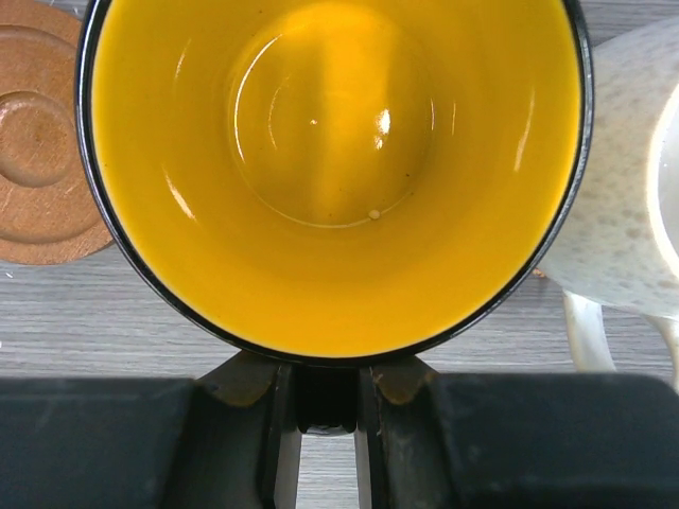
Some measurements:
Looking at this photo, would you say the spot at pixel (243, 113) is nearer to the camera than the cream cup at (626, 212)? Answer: no
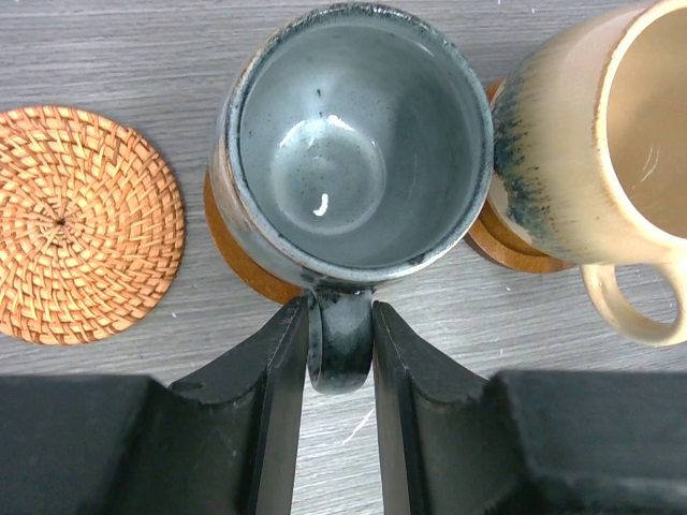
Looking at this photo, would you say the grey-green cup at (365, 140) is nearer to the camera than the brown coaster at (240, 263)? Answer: yes
